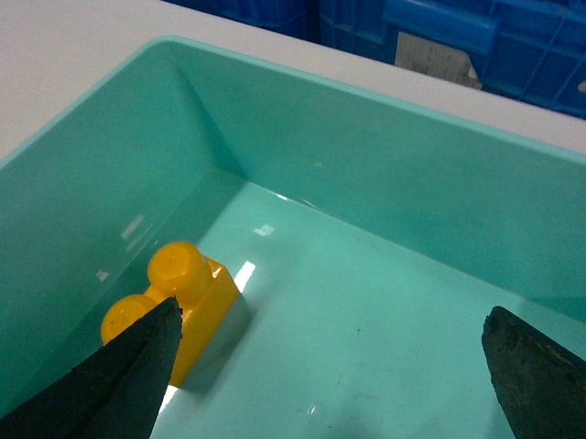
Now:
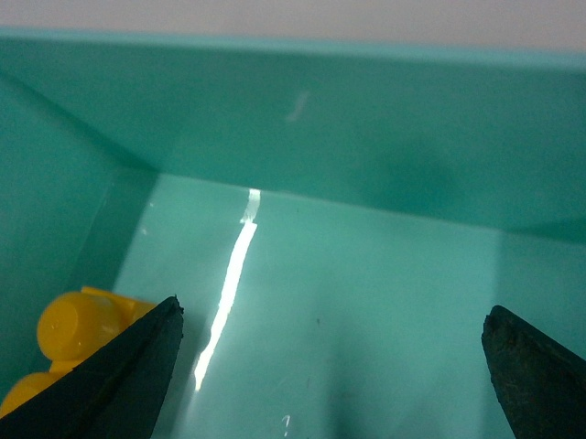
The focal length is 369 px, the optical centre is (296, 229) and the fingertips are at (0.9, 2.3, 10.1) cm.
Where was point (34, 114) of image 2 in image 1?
[181, 103]
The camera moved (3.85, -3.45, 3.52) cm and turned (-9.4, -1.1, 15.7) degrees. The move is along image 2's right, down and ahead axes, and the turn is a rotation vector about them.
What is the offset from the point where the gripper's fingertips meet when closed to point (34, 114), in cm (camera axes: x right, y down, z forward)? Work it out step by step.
Same point in image 1: (181, 103)
Lens distortion: small
Corrected for the turn = (181, 103) rotated by (9.4, 1.1, -15.7) degrees = (141, 71)
Shift in x = 141 - 34 = 107 px
Pixels from centre = 141 - 296 = -155 px
Depth = (focal length * move right - pixels from centre * move ahead) / shift = (369 * 3.85 - (-155) * 3.52) / 107 = (1420.65 - (-545.6)) / 107 = 1966.25 / 107 = 18.4 cm
Right of the camera = (x - centre x) * depth / focal length = (34 - 296) * 18.4 / 369 = -13.1 cm
Down from the camera = (y - centre y) * depth / focal length = (114 - 229) * 18.4 / 369 = -5.7 cm
Offset = (right, down, depth) - fingertips = (-13.1, -5.7, 18.4) - (0.9, 2.3, 10.1) = (-14.0, -8.0, 8.3) cm
Between the fingers? no
